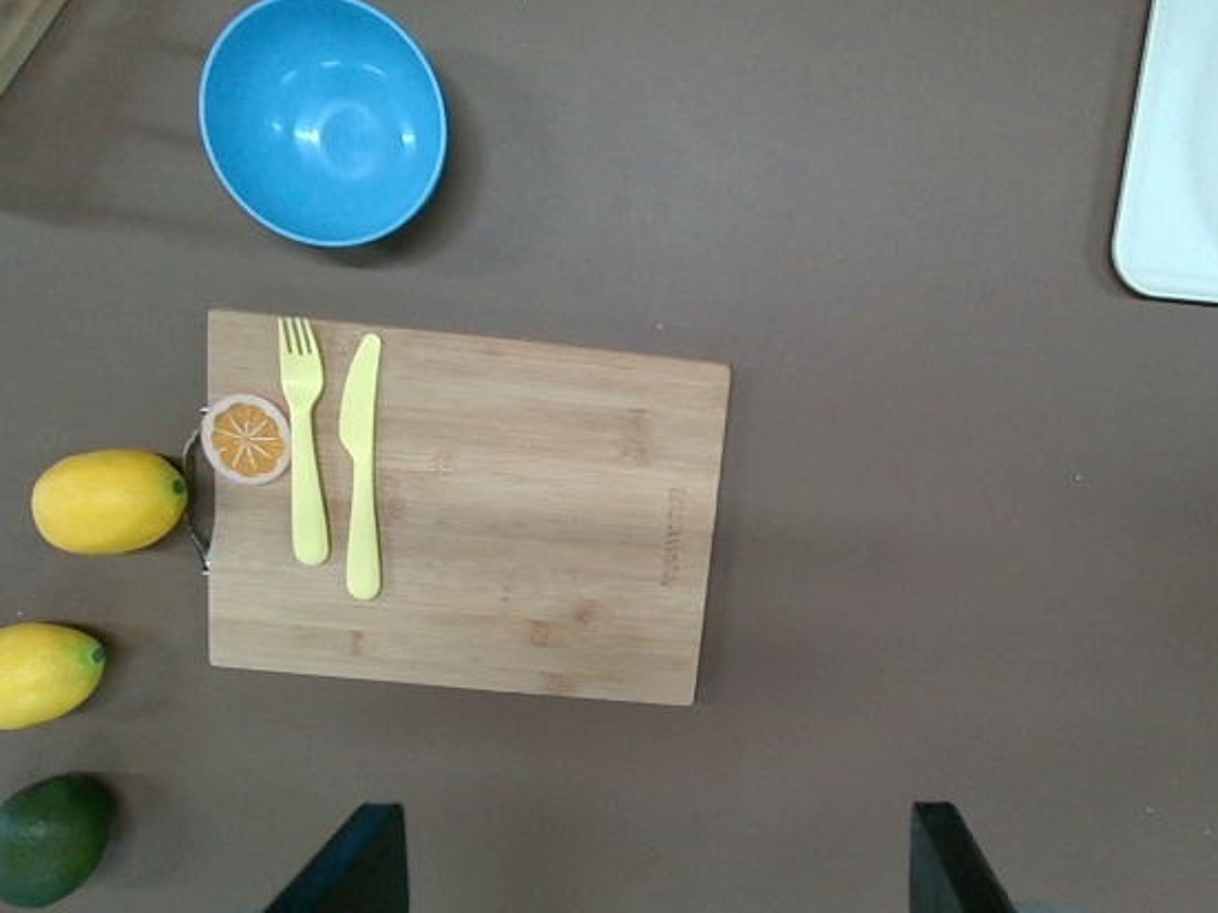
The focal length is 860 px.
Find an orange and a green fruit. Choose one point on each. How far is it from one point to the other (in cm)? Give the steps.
Orange: at (244, 427), depth ≈ 54.0 cm
Green fruit: at (56, 821), depth ≈ 55.3 cm
Difference across the image ≈ 28.6 cm
Depth difference = 55.3 − 54.0 = 1.3 cm
Straight-line distance = √(difference across the image² + depth difference²) = √(28.6² + 1.3²) = 28.6 cm
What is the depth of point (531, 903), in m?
0.637
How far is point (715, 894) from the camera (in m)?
0.644
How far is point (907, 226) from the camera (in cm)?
55.6
